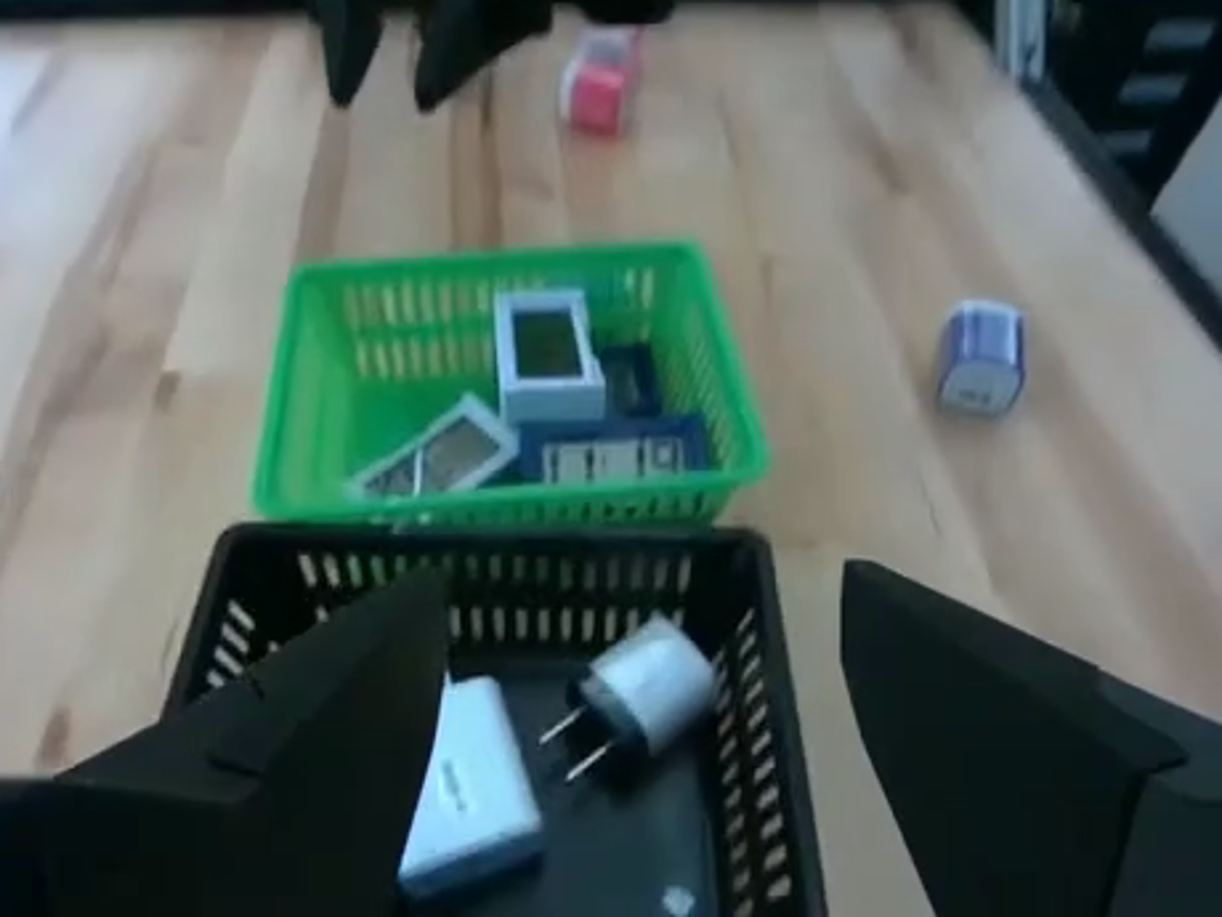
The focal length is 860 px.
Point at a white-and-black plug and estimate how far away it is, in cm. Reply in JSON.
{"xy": [644, 692], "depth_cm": 23.5}
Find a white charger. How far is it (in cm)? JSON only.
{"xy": [476, 835], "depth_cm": 21.3}
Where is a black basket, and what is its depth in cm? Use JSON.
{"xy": [689, 846], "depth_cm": 23.7}
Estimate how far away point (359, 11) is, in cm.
30.5
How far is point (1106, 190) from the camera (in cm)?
43.7
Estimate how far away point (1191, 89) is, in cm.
62.4
